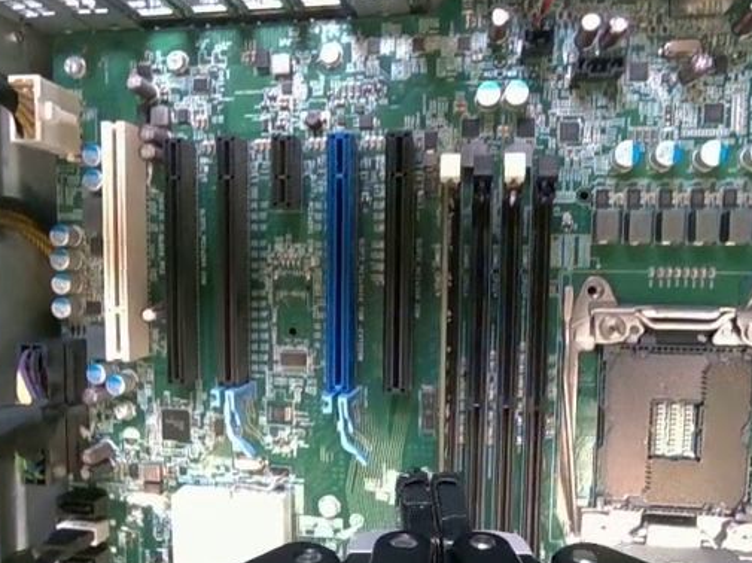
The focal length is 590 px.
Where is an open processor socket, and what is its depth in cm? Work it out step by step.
Pixel: (676, 420)
Endpoints: (683, 551), (687, 307)
Span in the image = √((687 − 683)² + (551 − 307)²) = 244 px
Physical span ≈ 8.2 cm
Depth = focal length × physical span / span in the image = 590 × 8.2 / 244 = 19.8 cm
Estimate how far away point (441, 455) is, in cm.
20.9
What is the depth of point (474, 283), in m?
0.20
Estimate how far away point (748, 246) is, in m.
0.19
